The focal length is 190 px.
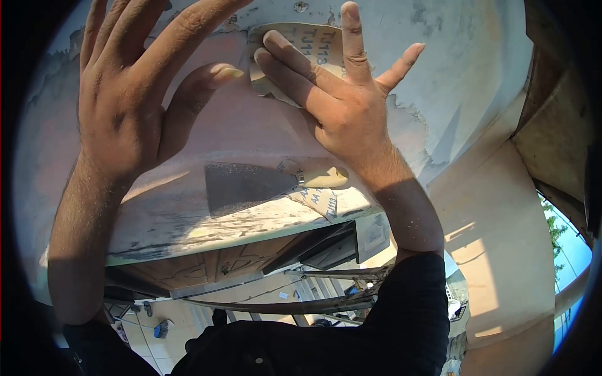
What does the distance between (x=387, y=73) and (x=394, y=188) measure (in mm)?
135

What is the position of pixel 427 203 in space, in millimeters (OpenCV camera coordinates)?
(191, 24, 262)

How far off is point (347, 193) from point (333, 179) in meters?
0.059

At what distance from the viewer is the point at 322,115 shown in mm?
152

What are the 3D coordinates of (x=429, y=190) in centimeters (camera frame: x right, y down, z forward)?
(93.1, 1.5, 125.2)

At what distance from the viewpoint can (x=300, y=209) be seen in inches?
10.09

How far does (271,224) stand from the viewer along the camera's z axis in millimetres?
229

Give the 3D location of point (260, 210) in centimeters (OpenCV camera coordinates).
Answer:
(-5.7, 2.6, 22.7)

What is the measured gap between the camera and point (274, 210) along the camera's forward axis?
23.7 centimetres

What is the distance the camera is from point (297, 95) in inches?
5.98

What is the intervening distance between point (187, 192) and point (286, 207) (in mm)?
127

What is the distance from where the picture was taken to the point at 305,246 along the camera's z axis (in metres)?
1.556

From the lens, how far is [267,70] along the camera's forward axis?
137 mm

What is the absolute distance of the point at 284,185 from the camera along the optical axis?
0.256 meters

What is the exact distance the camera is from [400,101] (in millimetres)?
263

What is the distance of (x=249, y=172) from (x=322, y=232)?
1.224 m
